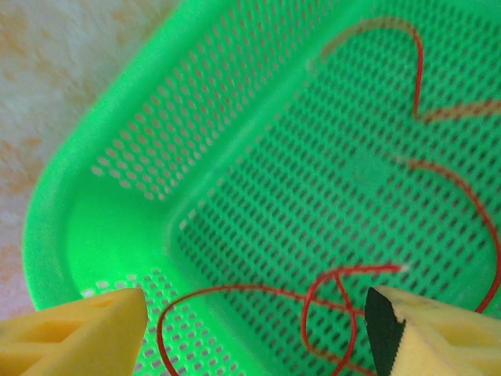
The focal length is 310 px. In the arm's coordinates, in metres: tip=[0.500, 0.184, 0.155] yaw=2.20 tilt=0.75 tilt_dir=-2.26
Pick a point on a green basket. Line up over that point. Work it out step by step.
Green basket: at (117, 227)
Going straight down, the gripper lands at: (295, 286)
Error right in the image ≈ -0.117 m
Error up in the image ≈ 0.040 m
Image right, in the arm's axes = (cos(yaw), sin(yaw)) = (cos(2.20), sin(2.20)) = (-0.589, 0.808)
Image up, in the arm's axes = (-sin(yaw), cos(yaw)) = (-0.808, -0.589)
Move = error right × image right + error up × image up = -0.117 × (-0.589, 0.808) + 0.040 × (-0.808, -0.589) = (0.037, -0.118) m
New position = tip + move = (0.500, 0.184) + (0.037, -0.118) = (0.537, 0.066) m
Distance to move = √(0.037² + (-0.118)²) = 0.124 m
Already lined up (within 0.02 m)? 0.124 ≥ 0.02, so no
